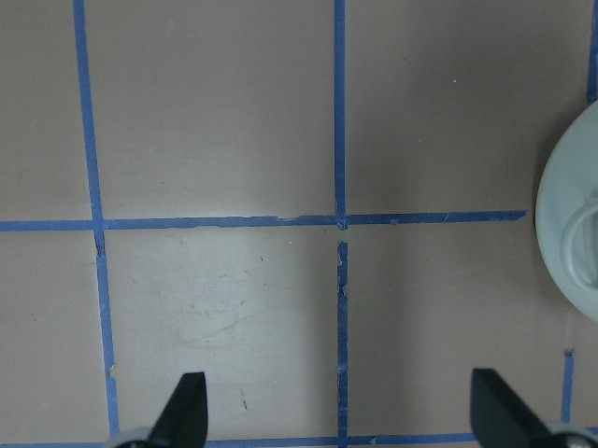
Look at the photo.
camera range to the surface at (514,402): 12.2 cm
the surface at (8,293) camera depth: 42.9 cm
distance camera to the surface at (72,205): 41.8 cm
the surface at (522,63) → the surface at (379,218) length: 19.8 cm
the surface at (8,293)–the surface at (72,205) distance: 11.2 cm
